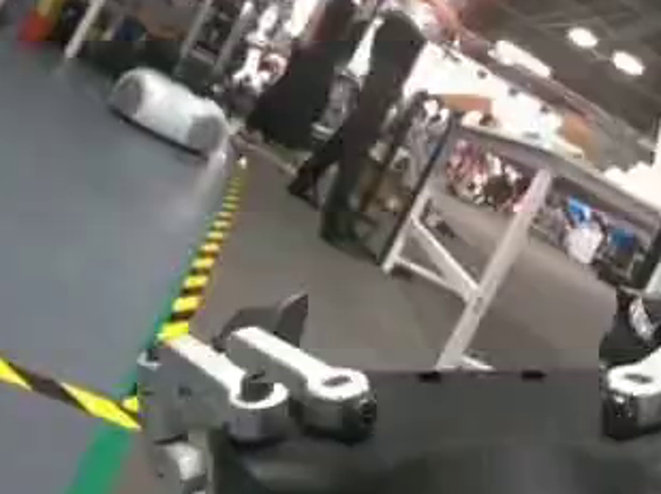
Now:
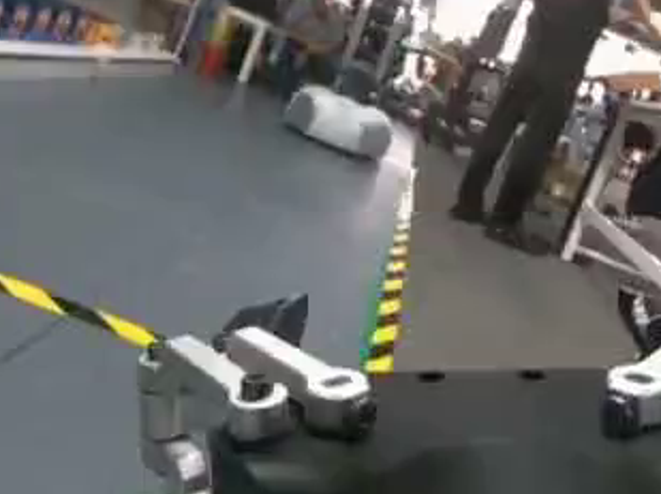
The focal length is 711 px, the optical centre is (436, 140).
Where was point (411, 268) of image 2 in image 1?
[220, 266]
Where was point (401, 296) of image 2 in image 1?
[202, 292]
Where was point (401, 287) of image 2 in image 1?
[203, 284]
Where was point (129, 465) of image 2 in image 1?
out of view
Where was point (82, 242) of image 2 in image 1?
out of view
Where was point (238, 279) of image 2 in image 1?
[12, 262]
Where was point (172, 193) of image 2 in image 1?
out of view
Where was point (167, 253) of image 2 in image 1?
out of view
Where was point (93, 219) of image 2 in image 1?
out of view
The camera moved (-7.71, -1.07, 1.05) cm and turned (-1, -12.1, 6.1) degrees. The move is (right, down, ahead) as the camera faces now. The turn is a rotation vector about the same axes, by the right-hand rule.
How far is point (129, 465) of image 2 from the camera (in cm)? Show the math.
In image 1: out of view, so can't triangulate
Depth by eye ≈ 85.8 cm
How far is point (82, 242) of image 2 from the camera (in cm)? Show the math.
In image 1: out of view, so can't triangulate
Depth by eye ≈ 147.5 cm
